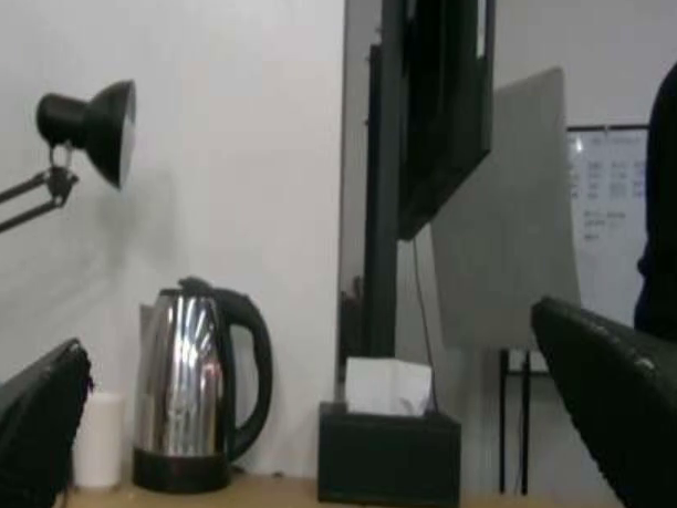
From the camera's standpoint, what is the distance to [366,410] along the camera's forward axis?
816mm

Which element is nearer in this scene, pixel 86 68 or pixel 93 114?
pixel 93 114

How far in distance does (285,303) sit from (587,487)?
2.449m

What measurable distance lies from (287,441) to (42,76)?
0.651 meters

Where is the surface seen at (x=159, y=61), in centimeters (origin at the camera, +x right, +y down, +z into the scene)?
(-31.1, -25.2, 91.4)

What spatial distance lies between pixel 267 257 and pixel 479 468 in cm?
234.5

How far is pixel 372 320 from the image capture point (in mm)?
1022

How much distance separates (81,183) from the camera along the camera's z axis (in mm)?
901

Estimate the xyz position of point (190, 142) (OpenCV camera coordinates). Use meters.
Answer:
(-0.253, -0.143, 0.903)

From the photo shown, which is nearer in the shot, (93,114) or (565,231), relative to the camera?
(93,114)

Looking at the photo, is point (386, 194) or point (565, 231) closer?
point (386, 194)

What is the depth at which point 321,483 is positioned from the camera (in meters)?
0.752

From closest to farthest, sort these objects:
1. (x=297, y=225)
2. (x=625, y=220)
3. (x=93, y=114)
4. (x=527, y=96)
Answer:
(x=93, y=114) → (x=297, y=225) → (x=527, y=96) → (x=625, y=220)

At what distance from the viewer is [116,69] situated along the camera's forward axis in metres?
0.915

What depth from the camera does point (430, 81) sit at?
102.0cm

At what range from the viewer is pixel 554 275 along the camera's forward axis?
1768 millimetres

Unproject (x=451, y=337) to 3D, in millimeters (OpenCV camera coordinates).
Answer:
(420, 238, 2106)

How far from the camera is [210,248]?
0.892 meters

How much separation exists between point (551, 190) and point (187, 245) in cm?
120.4

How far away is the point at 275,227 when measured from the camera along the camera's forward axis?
89.4 cm

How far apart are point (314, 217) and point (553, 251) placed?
1.096 m

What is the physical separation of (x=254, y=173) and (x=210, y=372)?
27.4 centimetres

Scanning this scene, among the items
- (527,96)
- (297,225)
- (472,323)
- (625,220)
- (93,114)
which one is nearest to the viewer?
(93,114)
